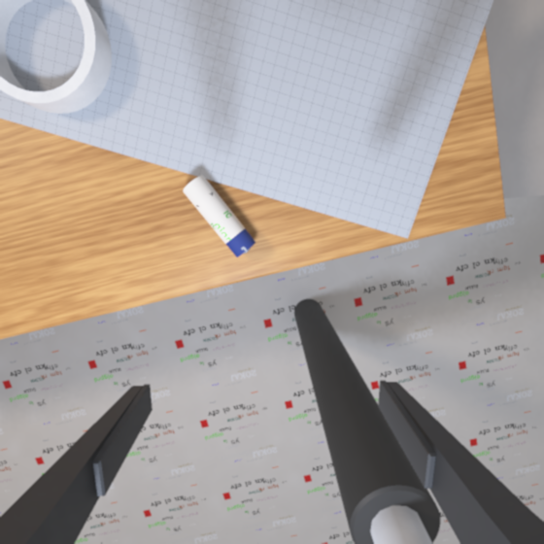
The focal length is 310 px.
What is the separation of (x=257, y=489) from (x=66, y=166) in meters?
1.206

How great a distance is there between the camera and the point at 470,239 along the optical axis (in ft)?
3.142

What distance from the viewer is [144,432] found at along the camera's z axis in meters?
1.062

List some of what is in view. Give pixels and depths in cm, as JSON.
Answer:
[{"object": "battery", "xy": [219, 216], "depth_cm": 25.1}]

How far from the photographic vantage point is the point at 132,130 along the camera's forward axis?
0.850 feet

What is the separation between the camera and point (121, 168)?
0.266 m

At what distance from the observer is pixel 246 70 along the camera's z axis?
25.2 cm

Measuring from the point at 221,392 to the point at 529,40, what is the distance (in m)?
1.068

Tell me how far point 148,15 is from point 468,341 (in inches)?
45.20

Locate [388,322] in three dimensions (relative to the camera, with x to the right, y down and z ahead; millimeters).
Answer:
(372, 160, 1002)

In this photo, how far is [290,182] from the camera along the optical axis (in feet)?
0.877

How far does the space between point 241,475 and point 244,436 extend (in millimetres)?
153

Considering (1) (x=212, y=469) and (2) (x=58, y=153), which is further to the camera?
(1) (x=212, y=469)

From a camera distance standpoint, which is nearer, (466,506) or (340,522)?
(466,506)

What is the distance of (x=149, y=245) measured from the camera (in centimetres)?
27.7

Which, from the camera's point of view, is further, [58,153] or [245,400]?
[245,400]

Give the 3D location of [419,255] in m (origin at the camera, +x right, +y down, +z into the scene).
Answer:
(0.454, -0.049, 0.965)

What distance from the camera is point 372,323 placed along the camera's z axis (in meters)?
1.002
